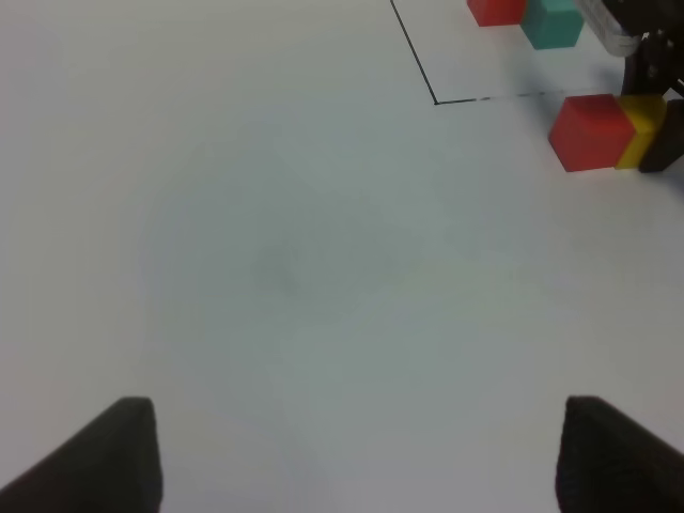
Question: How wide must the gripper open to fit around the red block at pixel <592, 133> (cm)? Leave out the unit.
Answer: 6.2

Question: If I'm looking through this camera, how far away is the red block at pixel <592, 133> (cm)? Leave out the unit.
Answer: 47.6

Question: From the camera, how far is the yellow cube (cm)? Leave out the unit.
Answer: 47.8

